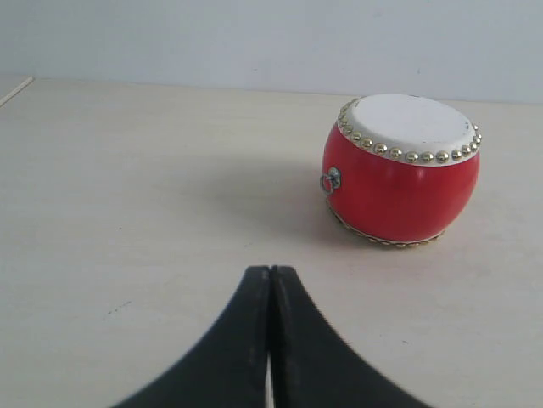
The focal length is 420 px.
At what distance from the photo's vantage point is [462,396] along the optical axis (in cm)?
28.0

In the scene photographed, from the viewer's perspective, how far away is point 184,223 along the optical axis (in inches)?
16.02

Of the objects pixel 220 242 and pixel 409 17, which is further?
pixel 409 17

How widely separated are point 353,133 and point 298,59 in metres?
0.339

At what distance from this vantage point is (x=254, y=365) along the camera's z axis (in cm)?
7.0

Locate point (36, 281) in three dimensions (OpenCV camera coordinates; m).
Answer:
(-0.189, 0.078, 0.342)

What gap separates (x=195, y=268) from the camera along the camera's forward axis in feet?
1.184

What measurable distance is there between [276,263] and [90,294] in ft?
0.502

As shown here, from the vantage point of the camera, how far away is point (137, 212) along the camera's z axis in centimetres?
41.9

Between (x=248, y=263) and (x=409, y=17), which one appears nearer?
(x=248, y=263)

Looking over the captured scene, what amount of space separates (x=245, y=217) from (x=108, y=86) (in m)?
0.397

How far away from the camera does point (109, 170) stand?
478 millimetres

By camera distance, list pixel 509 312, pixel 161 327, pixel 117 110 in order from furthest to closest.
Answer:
pixel 117 110 → pixel 509 312 → pixel 161 327

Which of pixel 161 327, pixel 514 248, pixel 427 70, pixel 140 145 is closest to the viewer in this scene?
pixel 161 327

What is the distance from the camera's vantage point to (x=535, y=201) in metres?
0.465

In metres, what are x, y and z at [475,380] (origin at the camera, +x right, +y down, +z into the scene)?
(0.141, 0.134, 0.289)

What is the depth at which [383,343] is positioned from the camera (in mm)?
309

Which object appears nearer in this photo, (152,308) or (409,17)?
(152,308)

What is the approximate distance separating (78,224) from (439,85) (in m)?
0.574

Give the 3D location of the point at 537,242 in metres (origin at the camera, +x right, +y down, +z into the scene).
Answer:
(0.259, 0.056, 0.409)

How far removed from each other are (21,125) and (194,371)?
0.592m

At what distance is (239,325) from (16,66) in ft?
2.457

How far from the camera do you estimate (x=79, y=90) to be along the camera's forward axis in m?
0.658
